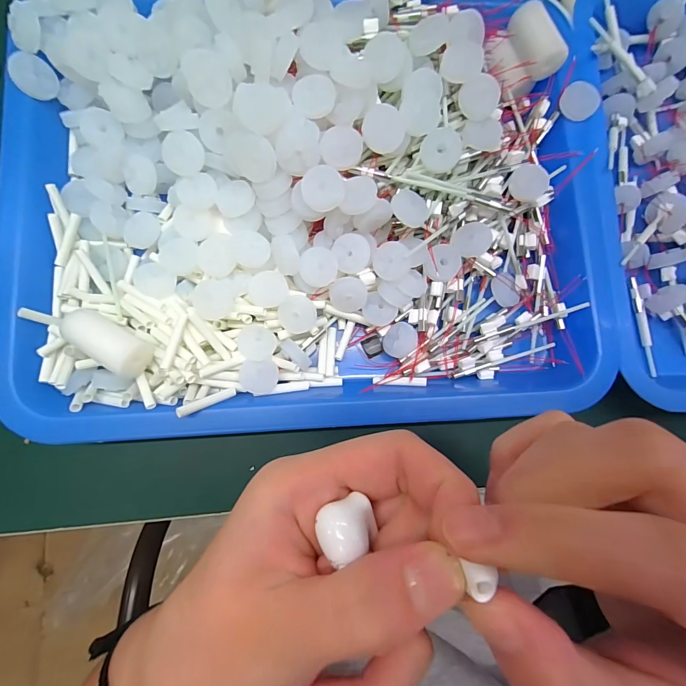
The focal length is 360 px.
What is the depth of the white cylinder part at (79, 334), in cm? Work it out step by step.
Endpoints: (24, 308), (138, 376)
Real size ≈ 6.7 cm
Apparent size = √((138 - 24)² + (376 - 308)²) = 133 px
Distance = focal length · real size / apparent size = 360 · 6.7 / 133 = 18.1 cm
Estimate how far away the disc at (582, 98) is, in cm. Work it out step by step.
Endpoints: (558, 101), (601, 100)
Real size ≈ 2.5 cm
Apparent size = √((601 - 558)² + (101 - 100)²) = 43 px
Distance = focal length · real size / apparent size = 360 · 2.5 / 43 = 20.9 cm
